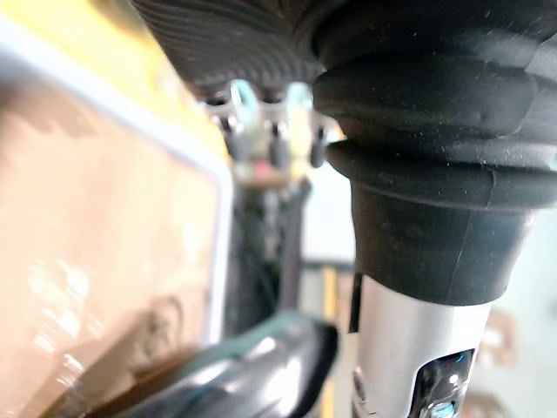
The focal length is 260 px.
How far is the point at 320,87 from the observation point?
0.229 ft

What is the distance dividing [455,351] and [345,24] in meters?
0.09

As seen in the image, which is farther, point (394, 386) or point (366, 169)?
point (394, 386)

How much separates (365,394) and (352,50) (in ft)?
0.33

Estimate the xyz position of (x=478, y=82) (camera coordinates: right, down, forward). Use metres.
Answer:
(0.037, -0.026, 0.051)

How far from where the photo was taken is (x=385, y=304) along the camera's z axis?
75 millimetres

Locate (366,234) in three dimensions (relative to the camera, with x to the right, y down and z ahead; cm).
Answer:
(2.2, 0.5, 7.0)

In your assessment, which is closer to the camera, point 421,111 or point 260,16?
point 421,111

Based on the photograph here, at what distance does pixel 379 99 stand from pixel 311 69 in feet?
0.16

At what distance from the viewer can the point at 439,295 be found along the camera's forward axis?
67 mm

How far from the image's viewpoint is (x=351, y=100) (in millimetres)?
60

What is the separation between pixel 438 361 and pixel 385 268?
3.3 cm

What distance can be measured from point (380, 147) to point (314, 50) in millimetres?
36

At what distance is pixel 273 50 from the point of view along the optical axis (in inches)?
3.36

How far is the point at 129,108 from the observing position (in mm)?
262

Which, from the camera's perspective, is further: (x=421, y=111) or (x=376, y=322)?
(x=376, y=322)

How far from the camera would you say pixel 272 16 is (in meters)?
0.07

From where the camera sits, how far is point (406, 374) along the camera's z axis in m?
0.08

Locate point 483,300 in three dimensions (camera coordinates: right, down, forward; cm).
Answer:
(5.1, 2.2, 6.8)

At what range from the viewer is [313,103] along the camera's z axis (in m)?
0.07
